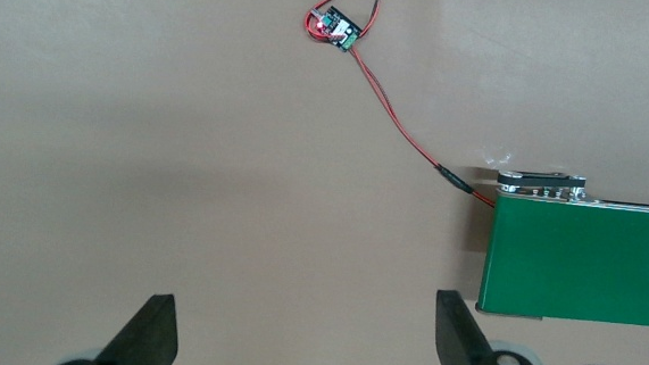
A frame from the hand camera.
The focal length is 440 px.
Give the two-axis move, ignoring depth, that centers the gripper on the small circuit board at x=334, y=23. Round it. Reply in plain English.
In the wrist camera view, aligning the jaws with the small circuit board at x=334, y=23 takes a move of 1cm right and 17cm up.

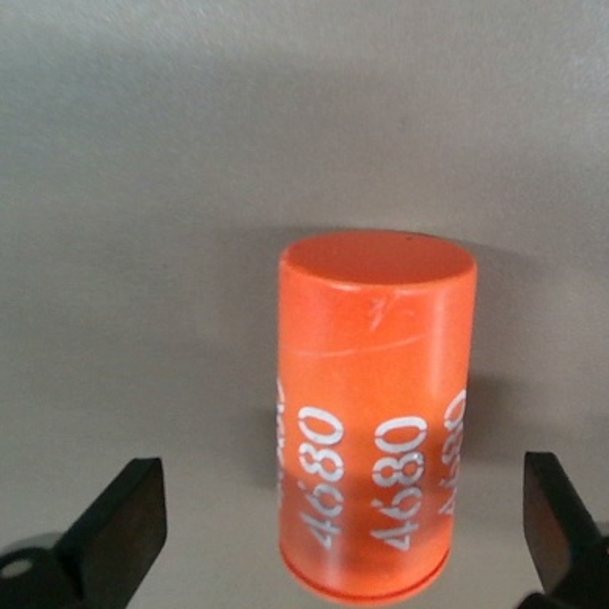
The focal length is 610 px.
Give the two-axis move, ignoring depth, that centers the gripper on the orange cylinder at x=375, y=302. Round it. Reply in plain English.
In the wrist camera view, aligning the jaws with the orange cylinder at x=375, y=302 takes a move of 1cm right and 5cm up.

